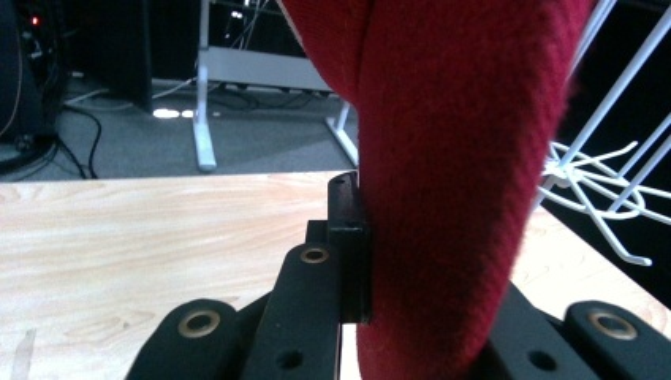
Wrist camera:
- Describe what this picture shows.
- A black gripper holds a piece of dark red fabric above a light wood tabletop, with a white wire rack to the right and cables on a grey floor behind.
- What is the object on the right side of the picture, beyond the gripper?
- It is a white wire rack with curved prongs.
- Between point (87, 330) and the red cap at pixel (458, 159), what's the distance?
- approximately 12.8 inches
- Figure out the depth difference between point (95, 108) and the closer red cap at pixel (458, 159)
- approximately 55.6 inches
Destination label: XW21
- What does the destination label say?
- It says XW21.
